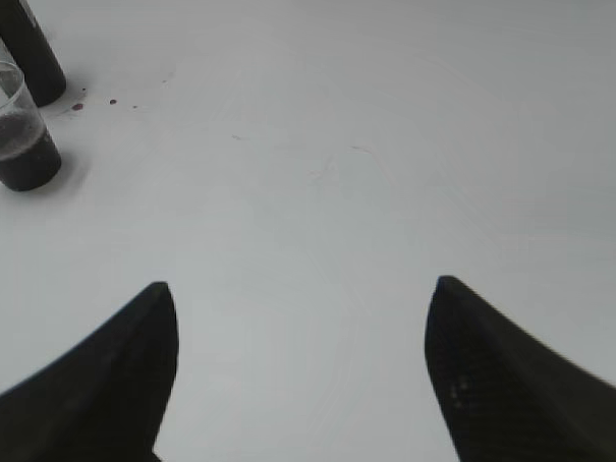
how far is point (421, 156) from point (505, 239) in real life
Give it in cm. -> 10.4 cm
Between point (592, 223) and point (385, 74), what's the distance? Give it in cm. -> 23.6 cm
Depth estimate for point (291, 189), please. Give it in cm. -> 42.3 cm
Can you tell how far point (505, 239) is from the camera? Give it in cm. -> 38.3 cm
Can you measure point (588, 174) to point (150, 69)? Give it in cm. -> 43.0 cm
